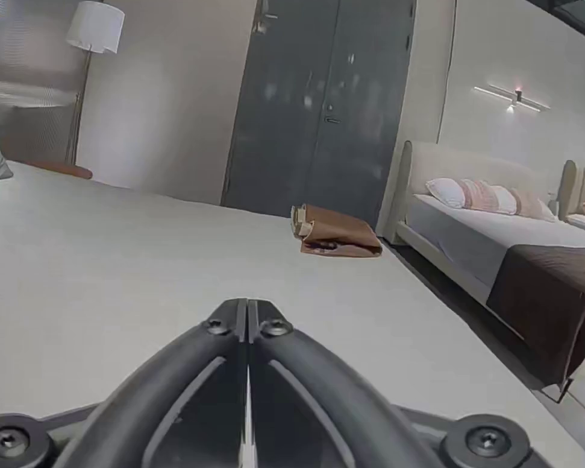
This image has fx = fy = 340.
Ranking pixel <58, 194> and pixel <428, 102> by depth, the farther comes out as pixel <428, 102>.
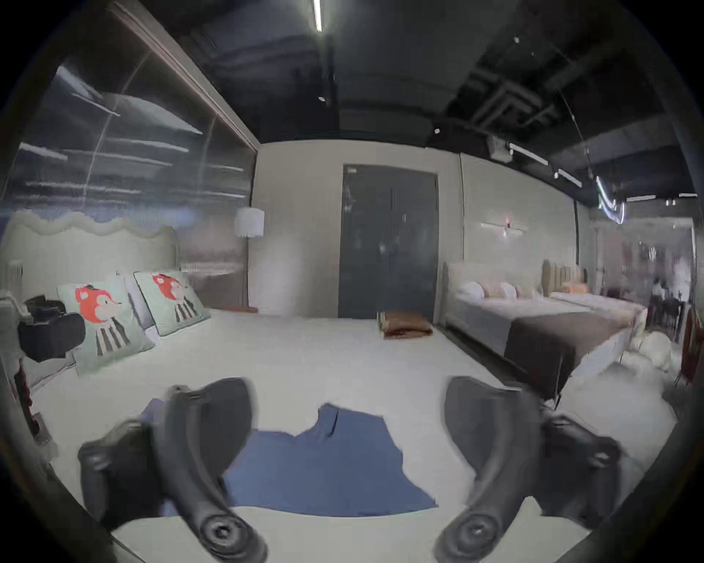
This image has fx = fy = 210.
Ranking pixel <308, 129> and pixel <319, 382> by depth, the farther comes out as pixel <308, 129>.
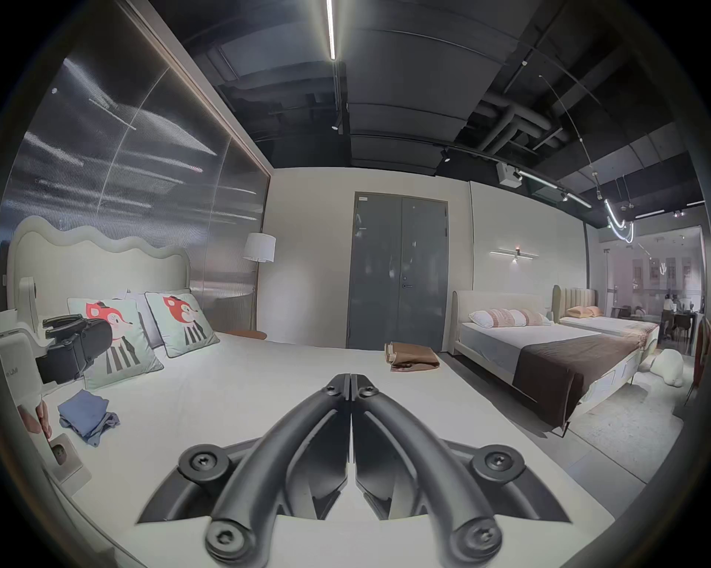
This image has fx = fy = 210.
Ranking pixel <364, 114> and pixel <378, 323> by depth, the farther comes out as pixel <378, 323>.
